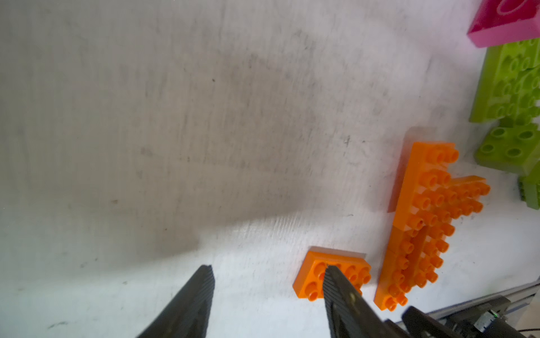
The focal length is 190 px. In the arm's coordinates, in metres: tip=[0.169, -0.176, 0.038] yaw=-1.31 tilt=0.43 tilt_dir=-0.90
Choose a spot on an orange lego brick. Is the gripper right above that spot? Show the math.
Orange lego brick: pixel (426, 181)
Where the gripper would land: (251, 240)
Gap right in the image: about 0.120 m
Gap up in the image: about 0.029 m
Image right, in the arm's axes = (cos(yaw), sin(yaw)) = (cos(-1.31), sin(-1.31)) = (0.258, -0.966)
Image up, in the arm's axes = (-sin(yaw), cos(yaw)) = (0.966, 0.258)
Move = gap right * image right + gap up * image up = 0.120 * (0.258, -0.966) + 0.029 * (0.966, 0.258) = (0.059, -0.108) m
Target = tip + move = (0.169, -0.176) + (0.059, -0.108) = (0.228, -0.284) m
Length of the move = sqrt(0.059^2 + (-0.108)^2) = 0.123 m
Lined up (within 0.02 m)? 0.123 >= 0.02, so no
